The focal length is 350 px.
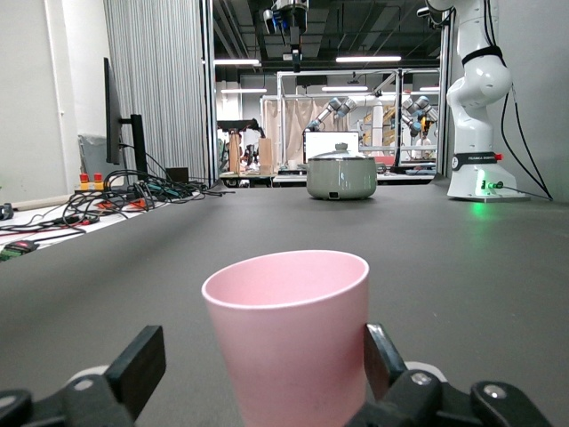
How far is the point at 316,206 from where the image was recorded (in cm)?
100.5

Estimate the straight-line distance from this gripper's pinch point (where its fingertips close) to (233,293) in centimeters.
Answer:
3.3

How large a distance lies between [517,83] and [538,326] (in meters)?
1.104

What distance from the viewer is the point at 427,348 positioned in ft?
0.802

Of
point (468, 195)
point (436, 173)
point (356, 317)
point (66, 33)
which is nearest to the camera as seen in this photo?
point (356, 317)

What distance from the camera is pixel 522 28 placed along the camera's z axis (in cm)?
106.5

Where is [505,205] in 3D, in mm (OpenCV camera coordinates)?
(587, -30, 921)

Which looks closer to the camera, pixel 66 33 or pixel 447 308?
pixel 447 308

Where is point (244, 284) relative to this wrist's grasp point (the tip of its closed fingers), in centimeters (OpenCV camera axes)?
(-1.3, -2.6, 2.2)

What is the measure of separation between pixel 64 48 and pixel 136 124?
1.532 metres

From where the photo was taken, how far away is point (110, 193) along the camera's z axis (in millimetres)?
1173

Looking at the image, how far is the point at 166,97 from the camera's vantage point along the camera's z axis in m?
2.855

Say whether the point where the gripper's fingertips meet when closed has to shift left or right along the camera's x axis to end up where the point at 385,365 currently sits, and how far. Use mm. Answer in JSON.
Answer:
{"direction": "right", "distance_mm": 44}

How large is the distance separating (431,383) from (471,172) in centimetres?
109.6

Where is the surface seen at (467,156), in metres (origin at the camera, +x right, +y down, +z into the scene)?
(0.554, -0.188, 1.056)

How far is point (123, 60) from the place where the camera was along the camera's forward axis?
2.822 m

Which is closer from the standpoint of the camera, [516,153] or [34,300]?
[34,300]

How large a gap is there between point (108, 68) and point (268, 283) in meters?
1.134

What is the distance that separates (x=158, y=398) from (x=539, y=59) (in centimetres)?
128.4

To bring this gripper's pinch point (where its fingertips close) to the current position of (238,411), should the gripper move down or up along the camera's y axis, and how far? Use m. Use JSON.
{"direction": "down", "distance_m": 0.044}

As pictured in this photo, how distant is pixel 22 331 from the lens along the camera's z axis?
28.4 cm

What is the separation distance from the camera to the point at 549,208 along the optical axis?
0.859 metres

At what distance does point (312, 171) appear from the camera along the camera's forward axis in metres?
1.195

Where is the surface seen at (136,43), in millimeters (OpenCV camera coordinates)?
(-1238, -1426, 2801)

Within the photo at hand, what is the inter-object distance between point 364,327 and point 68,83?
281.9 cm

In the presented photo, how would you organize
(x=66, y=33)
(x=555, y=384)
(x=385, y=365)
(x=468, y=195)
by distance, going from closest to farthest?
(x=385, y=365)
(x=555, y=384)
(x=468, y=195)
(x=66, y=33)

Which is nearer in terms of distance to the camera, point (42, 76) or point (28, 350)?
point (28, 350)
